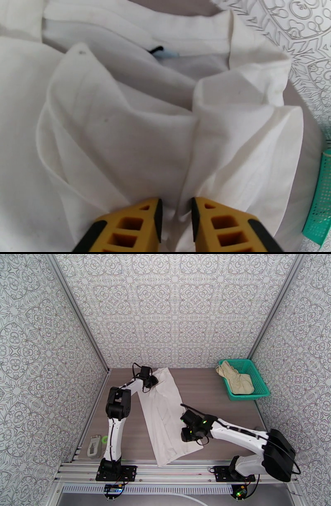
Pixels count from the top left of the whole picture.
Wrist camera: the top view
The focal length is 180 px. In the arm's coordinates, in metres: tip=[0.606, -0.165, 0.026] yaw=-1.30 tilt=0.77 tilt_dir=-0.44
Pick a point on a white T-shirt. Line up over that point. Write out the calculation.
White T-shirt: pixel (124, 136)
Going straight down, the gripper lands at: (172, 207)
Gap right in the image: about -0.026 m
Gap up in the image: about 0.041 m
Image right, in the arm's axes = (cos(yaw), sin(yaw)) = (cos(-1.30), sin(-1.30)) = (0.267, -0.964)
Image up, in the arm's axes = (-sin(yaw), cos(yaw)) = (0.964, 0.267)
Move = gap right * image right + gap up * image up = -0.026 * (0.267, -0.964) + 0.041 * (0.964, 0.267) = (0.033, 0.036) m
New position = tip + move = (0.606, -0.165) + (0.033, 0.036) = (0.639, -0.129) m
Length of the move = sqrt(0.033^2 + 0.036^2) = 0.049 m
Lined up before the move (within 0.02 m)? 0.049 >= 0.02, so no
